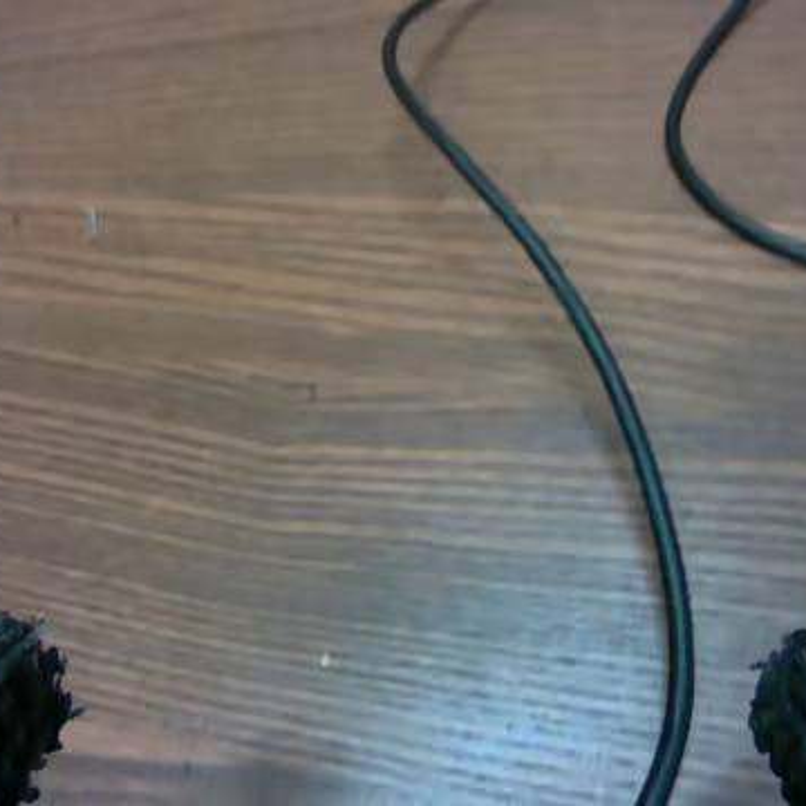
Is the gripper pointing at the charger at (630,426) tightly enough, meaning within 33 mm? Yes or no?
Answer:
no
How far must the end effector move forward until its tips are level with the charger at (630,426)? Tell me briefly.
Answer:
Something like 68 mm.
